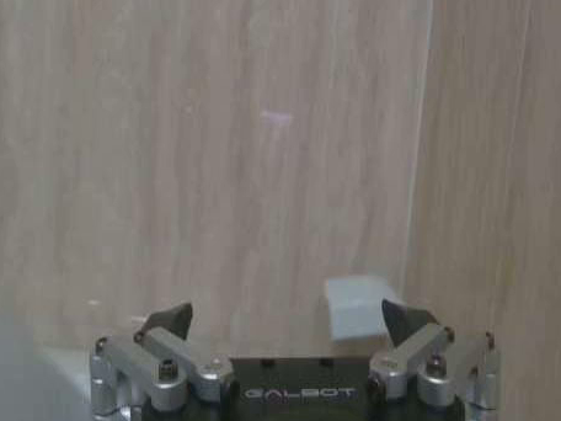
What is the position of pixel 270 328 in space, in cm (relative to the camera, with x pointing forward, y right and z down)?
(68.0, -1.9, 14.7)

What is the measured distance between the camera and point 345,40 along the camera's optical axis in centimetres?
64.4

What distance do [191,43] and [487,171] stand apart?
1.474ft

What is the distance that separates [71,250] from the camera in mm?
653

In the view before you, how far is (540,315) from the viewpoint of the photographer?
1.205ft

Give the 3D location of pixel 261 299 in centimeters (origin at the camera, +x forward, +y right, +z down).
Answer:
(67.6, -3.3, 11.1)

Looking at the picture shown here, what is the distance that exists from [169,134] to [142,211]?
104 mm

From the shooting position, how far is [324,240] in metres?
0.671

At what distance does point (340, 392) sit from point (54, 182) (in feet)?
2.094

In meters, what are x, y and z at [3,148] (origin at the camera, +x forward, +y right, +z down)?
(0.633, -0.449, -0.076)

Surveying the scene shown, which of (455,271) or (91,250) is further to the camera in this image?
(91,250)

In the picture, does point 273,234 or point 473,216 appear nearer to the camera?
point 473,216

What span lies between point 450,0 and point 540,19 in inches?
8.27

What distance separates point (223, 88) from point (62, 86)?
0.258 metres

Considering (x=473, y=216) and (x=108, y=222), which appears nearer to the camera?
(x=473, y=216)

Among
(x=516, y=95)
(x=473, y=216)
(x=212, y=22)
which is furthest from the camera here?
(x=212, y=22)

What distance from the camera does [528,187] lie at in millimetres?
396

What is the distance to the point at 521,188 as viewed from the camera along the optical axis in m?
0.406

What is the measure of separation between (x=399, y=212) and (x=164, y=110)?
0.405 meters

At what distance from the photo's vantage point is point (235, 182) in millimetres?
656

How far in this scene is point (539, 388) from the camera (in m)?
0.362

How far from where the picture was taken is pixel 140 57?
63.0 centimetres

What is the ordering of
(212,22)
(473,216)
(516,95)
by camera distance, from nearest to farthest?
(516,95)
(473,216)
(212,22)
